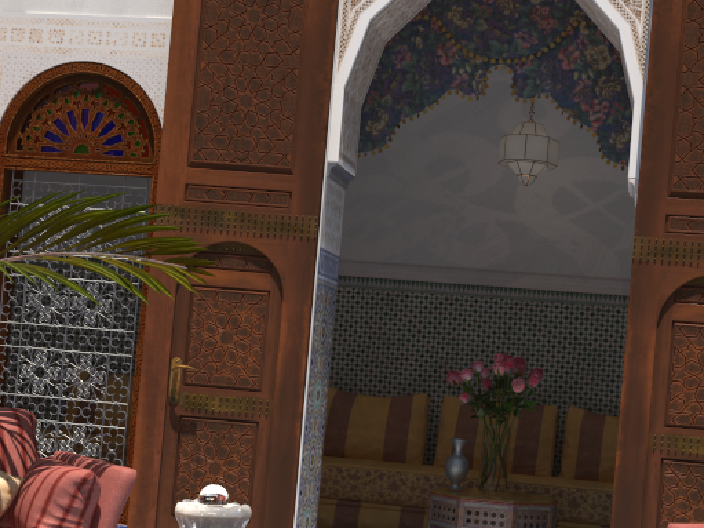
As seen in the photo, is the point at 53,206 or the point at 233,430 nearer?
the point at 53,206

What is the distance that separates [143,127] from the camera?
4.51 m

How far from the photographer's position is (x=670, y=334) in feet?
12.8

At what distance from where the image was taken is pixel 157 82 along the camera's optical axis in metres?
4.48

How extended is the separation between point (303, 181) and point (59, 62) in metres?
1.05

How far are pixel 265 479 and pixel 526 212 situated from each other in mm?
2781

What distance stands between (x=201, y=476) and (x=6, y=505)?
898 mm

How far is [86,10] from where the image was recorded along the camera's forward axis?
15.0ft

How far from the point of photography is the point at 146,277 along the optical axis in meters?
3.47

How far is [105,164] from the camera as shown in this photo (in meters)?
4.50

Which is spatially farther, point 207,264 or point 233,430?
point 233,430

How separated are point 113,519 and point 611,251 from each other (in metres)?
3.67

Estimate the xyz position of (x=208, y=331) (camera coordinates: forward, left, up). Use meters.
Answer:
(4.25, 0.49, -0.24)

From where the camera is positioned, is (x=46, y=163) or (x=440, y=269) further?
(x=440, y=269)

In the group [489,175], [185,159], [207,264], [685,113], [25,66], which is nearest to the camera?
[207,264]

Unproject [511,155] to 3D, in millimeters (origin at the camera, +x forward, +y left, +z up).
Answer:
(5504, -729, 492)

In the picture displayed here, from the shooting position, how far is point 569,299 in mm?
6327

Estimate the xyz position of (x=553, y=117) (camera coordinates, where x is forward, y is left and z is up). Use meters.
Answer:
(6.46, -1.08, 0.78)

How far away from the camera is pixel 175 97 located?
4339 mm

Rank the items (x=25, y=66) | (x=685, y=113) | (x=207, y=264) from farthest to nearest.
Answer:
(x=25, y=66) > (x=685, y=113) > (x=207, y=264)

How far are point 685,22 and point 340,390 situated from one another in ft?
10.1

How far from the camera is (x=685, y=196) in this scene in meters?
3.94

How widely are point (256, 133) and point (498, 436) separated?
1.64 m
